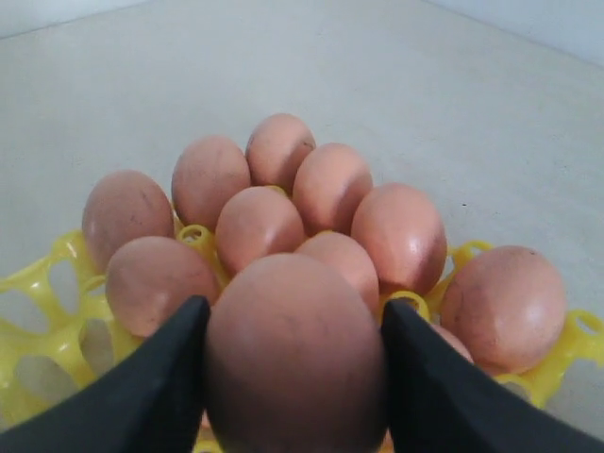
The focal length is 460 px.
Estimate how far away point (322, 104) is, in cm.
40.9
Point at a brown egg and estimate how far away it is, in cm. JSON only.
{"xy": [294, 359], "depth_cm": 8.8}
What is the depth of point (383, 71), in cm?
44.6
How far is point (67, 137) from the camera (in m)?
0.397
